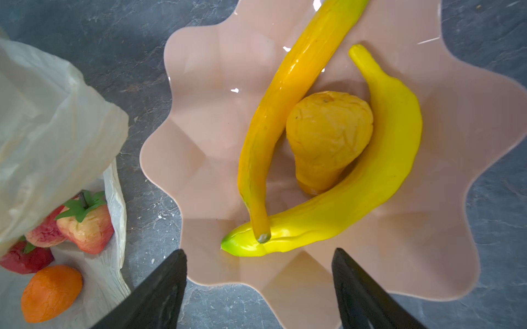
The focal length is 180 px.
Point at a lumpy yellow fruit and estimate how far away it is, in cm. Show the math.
Location: (330, 120)
Edge pixels: (292, 111), (352, 160)
Apparent span = √((352 - 292)² + (160 - 111)²) = 77 px
True span ≈ 5.6 cm
Distance from the camera = focal length · true span / apparent span = 180 · 5.6 / 77 = 13.1 cm
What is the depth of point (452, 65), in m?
0.123
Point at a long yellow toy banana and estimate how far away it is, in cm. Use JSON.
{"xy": [319, 218], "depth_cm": 13.8}
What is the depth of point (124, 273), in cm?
25.1
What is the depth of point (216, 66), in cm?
17.8
